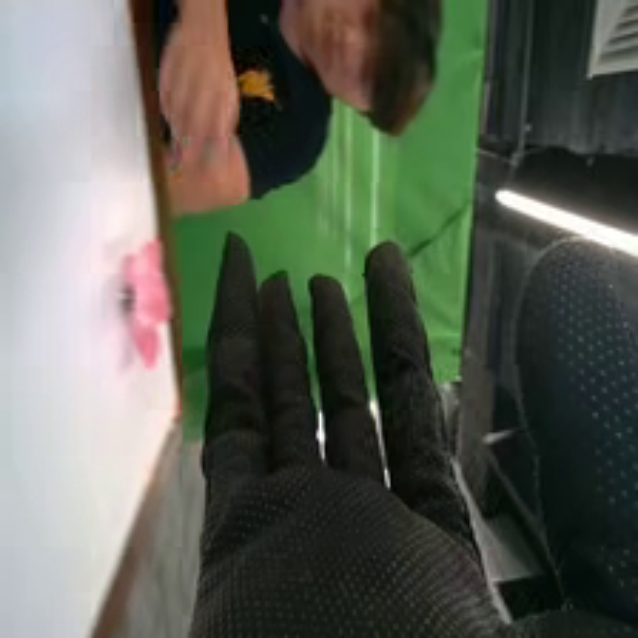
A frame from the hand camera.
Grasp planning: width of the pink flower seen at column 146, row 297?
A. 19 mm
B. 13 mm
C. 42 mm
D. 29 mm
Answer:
C
